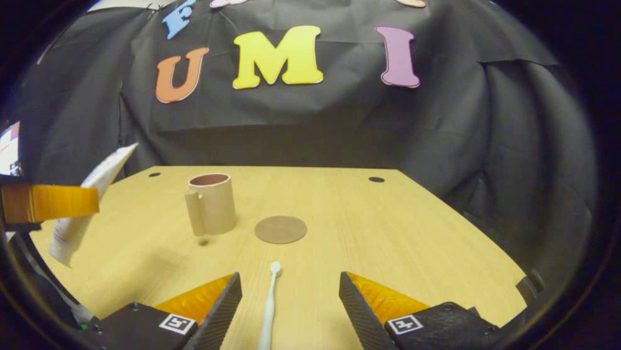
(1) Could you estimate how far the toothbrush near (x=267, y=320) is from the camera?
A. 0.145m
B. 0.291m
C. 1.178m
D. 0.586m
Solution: A. 0.145m
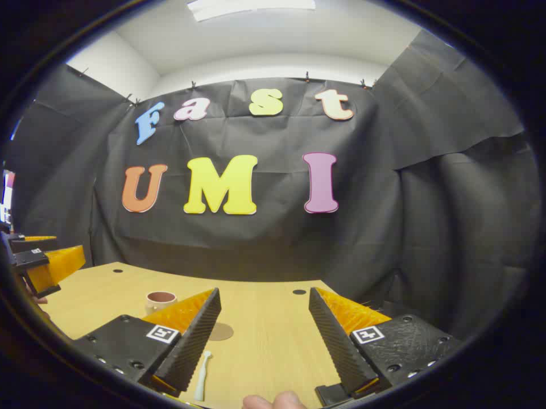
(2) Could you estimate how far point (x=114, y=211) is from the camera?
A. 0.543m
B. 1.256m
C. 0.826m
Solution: C. 0.826m
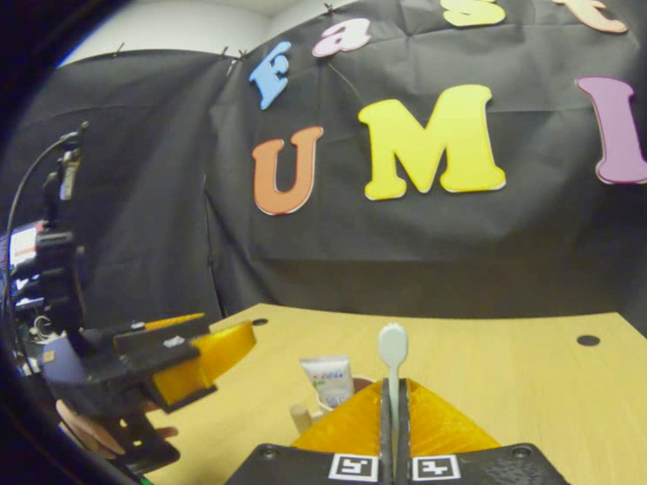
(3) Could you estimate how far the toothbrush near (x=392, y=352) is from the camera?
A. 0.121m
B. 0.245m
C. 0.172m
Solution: A. 0.121m
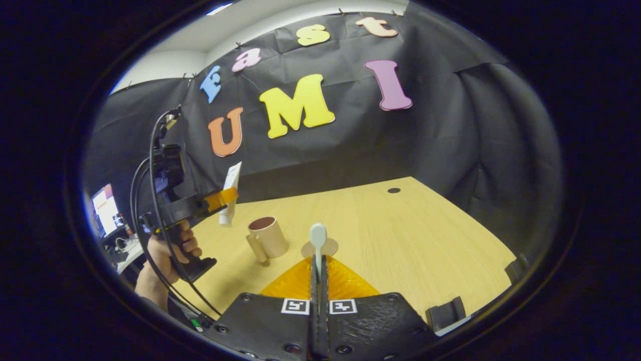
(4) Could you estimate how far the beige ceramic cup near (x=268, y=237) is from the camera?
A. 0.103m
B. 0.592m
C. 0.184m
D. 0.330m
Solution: D. 0.330m
